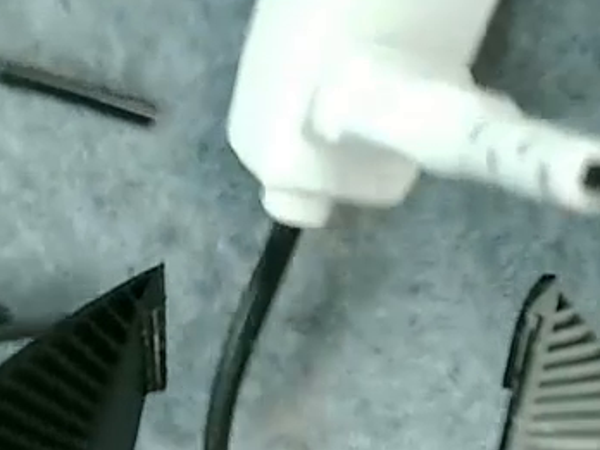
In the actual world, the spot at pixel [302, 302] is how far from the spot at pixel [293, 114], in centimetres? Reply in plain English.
The spot at pixel [302, 302] and the spot at pixel [293, 114] are 5.6 centimetres apart.

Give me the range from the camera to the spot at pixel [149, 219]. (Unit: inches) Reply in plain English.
The distance from the camera to the spot at pixel [149, 219] is 5.7 inches.

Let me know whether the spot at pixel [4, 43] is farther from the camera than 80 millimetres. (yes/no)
Yes

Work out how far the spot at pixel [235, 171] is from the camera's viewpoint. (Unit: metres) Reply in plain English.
The z-distance from the camera to the spot at pixel [235, 171] is 0.141 metres.

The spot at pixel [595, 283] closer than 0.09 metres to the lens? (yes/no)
No

